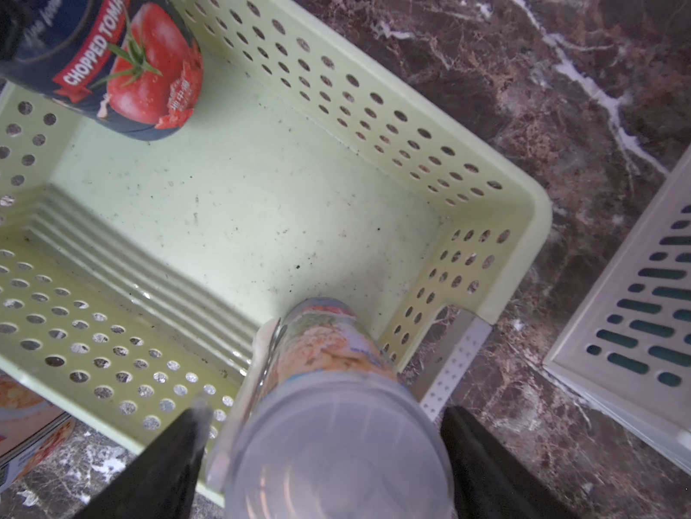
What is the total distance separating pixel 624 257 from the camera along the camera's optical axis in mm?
239

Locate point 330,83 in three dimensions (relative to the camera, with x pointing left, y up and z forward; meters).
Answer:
(0.009, 0.092, 0.163)

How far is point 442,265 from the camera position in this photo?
0.203 meters

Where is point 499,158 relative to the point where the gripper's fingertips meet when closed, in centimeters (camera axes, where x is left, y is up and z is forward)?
(-8.1, 9.6, 5.1)

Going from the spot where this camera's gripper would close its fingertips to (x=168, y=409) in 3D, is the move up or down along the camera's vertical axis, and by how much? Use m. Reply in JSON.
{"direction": "down", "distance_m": 0.032}

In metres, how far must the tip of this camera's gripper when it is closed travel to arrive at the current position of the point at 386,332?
0.133

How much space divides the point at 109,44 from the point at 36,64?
27mm

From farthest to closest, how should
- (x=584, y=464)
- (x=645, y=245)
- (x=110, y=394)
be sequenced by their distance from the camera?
(x=584, y=464) → (x=645, y=245) → (x=110, y=394)

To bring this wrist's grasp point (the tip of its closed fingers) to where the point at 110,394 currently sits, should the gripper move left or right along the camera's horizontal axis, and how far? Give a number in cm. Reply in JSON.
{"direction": "left", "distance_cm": 12.1}

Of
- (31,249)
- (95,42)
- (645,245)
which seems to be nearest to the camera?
(95,42)

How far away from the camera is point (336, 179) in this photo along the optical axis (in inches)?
8.57

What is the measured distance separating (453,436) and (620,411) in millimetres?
170

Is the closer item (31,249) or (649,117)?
(31,249)

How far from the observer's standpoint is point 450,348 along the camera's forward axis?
0.497 feet

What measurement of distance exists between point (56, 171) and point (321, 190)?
19.5cm

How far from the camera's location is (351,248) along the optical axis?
0.728 feet

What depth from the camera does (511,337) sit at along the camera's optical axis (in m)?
0.240

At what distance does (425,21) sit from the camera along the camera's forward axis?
0.726 ft

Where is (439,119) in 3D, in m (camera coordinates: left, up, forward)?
(-0.044, 0.062, 0.142)

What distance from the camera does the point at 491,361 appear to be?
9.44 inches

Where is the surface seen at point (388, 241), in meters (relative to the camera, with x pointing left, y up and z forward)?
(-0.032, 0.012, 0.224)

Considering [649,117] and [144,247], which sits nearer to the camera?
[144,247]

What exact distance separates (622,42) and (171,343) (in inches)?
15.68

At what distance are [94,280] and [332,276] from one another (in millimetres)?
181

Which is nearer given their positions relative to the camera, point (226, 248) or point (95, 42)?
point (95, 42)

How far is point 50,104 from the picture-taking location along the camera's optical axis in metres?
0.171

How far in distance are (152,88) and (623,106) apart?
0.322 m
